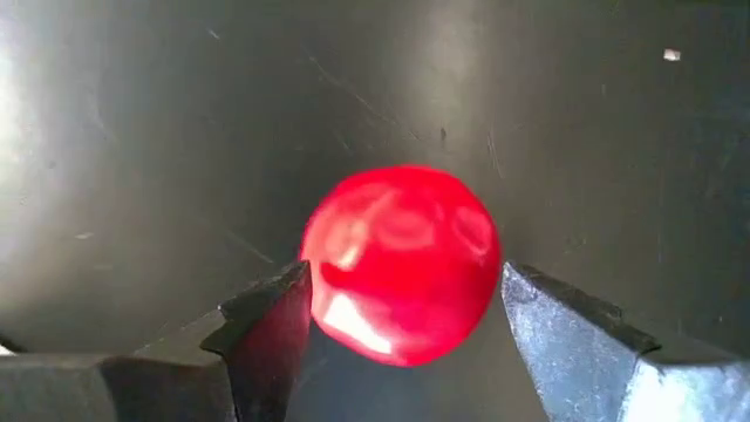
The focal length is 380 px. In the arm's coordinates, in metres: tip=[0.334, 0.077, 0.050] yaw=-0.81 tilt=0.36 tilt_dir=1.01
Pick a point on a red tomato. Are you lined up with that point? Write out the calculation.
Red tomato: at (402, 242)
Spot straight below the gripper: (412, 280)
Offset right in the image ≈ -0.003 m
Offset up in the image ≈ 0.011 m
Image right, in the arm's axes = (cos(yaw), sin(yaw)) = (cos(-0.81), sin(-0.81)) = (0.689, -0.724)
Image up, in the arm's axes = (-sin(yaw), cos(yaw)) = (0.724, 0.689)
Move = offset right · image right + offset up · image up = -0.003 · (0.689, -0.724) + 0.011 · (0.724, 0.689) = (0.006, 0.010) m
Goal = tip + move = (0.334, 0.077) + (0.006, 0.010) = (0.340, 0.087) m
Length of the move = √(0.006² + 0.010²) = 0.012 m
Lined up (within 0.02 m)? 0.012 < 0.02, so yes
